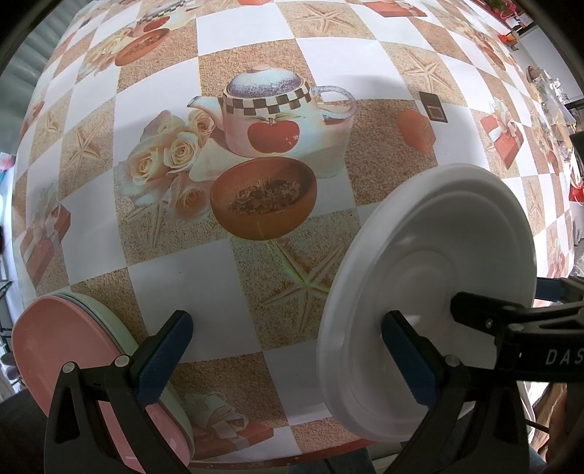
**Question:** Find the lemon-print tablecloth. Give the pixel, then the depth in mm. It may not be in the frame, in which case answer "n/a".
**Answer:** n/a

**Question:** Estimate depth: the patterned tablecloth at (204, 284). I need it in mm. A rough figure will do. It may not be in the frame, in which case answer "n/a".
**Answer:** 113 millimeters

